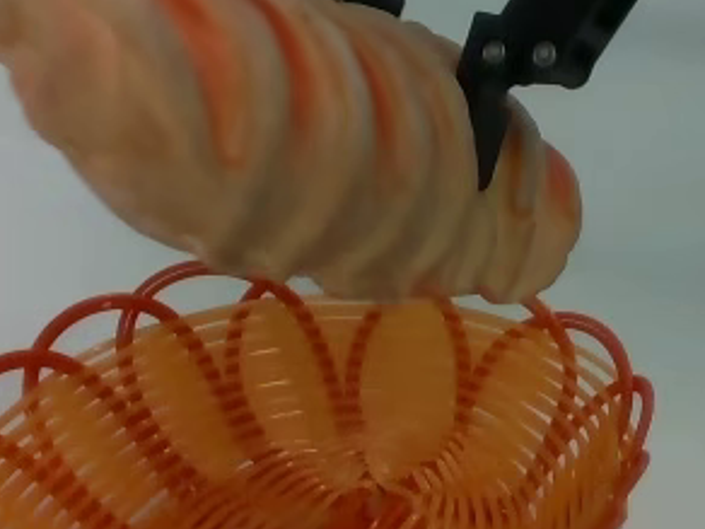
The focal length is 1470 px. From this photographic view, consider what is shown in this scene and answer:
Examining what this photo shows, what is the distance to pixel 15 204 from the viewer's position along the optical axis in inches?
19.61

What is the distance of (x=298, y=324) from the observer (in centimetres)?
35.7

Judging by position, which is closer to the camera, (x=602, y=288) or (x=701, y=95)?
(x=602, y=288)

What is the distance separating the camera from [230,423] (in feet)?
1.121

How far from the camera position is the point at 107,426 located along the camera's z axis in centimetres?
32.1

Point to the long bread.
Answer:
(276, 119)

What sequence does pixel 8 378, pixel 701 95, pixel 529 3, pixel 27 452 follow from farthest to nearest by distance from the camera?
pixel 701 95, pixel 8 378, pixel 27 452, pixel 529 3

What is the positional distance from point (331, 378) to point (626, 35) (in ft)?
1.349

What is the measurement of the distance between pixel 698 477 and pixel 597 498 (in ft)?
0.252

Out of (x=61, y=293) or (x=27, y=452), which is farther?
(x=61, y=293)

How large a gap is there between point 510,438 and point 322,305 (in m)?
0.056

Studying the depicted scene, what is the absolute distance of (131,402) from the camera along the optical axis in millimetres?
329

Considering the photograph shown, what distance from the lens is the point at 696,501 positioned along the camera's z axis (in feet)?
1.160

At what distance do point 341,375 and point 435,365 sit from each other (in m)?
0.023

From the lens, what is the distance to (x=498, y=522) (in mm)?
321

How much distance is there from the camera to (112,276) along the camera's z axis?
1.481 ft

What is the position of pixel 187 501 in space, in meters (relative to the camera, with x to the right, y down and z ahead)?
(-0.036, 0.052, 0.324)

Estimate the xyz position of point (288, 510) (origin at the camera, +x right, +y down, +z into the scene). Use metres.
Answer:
(-0.014, 0.055, 0.326)
